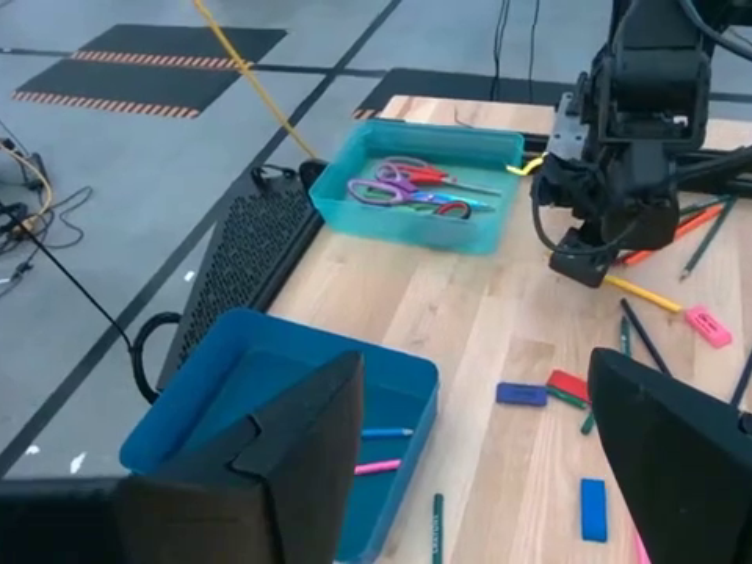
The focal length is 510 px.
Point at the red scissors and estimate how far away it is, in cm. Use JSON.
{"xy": [420, 173], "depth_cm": 75.0}
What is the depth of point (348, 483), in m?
0.094
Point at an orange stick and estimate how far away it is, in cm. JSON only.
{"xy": [708, 213], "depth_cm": 65.4}
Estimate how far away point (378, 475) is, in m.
0.483
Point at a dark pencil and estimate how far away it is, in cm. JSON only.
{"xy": [629, 312], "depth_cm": 56.8}
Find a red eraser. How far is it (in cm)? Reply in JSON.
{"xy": [699, 318], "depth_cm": 55.3}
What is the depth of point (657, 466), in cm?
8.1
